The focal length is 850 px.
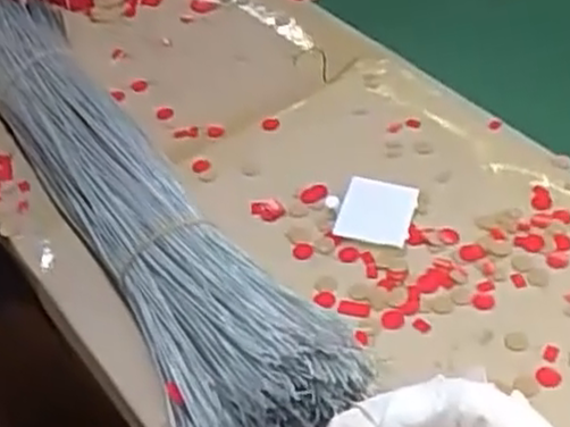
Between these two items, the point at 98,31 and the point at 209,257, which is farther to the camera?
the point at 98,31

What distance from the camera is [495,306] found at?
505mm

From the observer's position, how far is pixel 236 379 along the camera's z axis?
0.434m

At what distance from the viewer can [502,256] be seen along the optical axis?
1.746ft

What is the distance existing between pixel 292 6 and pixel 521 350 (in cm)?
47.2

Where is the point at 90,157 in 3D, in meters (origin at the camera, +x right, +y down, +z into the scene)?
(-0.132, -0.038, 0.586)

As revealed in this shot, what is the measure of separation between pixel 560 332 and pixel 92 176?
0.314 meters

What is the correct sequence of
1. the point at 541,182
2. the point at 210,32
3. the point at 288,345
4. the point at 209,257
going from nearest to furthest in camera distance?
the point at 288,345, the point at 209,257, the point at 541,182, the point at 210,32

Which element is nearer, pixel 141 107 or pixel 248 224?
pixel 248 224

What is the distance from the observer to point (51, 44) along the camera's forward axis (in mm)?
718

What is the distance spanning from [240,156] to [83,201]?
0.130 meters

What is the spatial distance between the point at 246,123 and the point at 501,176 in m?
0.207

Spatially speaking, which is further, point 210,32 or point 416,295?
point 210,32

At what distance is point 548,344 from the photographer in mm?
474

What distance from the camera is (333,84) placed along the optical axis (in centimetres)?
69.5

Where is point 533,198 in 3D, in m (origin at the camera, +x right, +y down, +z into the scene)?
(0.168, -0.011, 0.567)

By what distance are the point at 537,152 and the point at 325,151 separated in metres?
0.155

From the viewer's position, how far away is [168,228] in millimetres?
515

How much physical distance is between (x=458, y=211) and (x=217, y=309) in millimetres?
192

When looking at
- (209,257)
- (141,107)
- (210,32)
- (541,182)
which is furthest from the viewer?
(210,32)

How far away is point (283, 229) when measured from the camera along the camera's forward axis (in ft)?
1.878

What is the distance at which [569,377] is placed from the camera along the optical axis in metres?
0.463

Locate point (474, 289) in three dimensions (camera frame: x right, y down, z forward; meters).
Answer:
(0.117, 0.047, 0.516)
